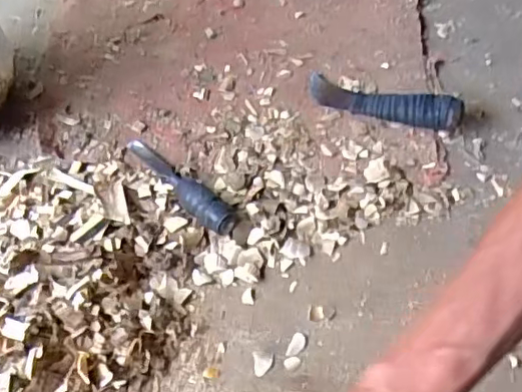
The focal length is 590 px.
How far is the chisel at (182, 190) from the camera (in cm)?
71.0
